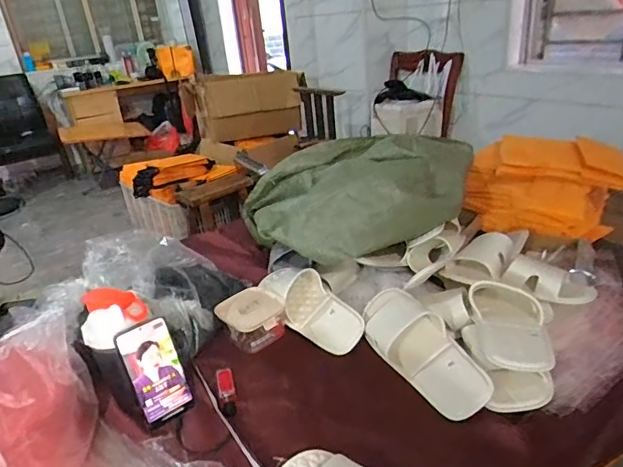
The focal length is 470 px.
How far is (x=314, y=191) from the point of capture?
3.078ft

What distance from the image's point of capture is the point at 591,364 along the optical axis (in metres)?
0.784

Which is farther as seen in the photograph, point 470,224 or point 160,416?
point 470,224

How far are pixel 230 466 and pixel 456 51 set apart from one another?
263.0cm

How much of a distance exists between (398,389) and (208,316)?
0.371 metres

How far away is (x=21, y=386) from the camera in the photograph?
22.63 inches

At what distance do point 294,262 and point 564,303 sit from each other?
1.796 ft

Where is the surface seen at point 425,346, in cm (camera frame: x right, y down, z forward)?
(19.0, 18.9, 77.9)

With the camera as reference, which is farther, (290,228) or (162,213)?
(162,213)

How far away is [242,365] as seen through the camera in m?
0.836

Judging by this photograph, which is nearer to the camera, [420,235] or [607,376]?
[607,376]

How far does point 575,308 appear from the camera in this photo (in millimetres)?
864

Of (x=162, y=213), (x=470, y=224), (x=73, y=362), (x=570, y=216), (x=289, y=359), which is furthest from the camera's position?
(x=162, y=213)

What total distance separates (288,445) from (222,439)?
9.6 centimetres

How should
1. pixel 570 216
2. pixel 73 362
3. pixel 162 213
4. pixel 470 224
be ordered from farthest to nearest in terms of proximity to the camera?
pixel 162 213 → pixel 470 224 → pixel 570 216 → pixel 73 362

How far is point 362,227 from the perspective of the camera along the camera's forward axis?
34.98 inches

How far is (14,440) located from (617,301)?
3.296 feet

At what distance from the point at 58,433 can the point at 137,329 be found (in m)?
0.161

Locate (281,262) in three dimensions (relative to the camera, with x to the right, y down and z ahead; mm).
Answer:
(-70, 66, 1084)

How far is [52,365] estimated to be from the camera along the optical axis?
611 millimetres

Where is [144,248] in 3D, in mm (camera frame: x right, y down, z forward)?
(-351, 31, 977)

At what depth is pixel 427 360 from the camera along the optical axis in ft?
2.517

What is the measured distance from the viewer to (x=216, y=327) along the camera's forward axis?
0.880 m
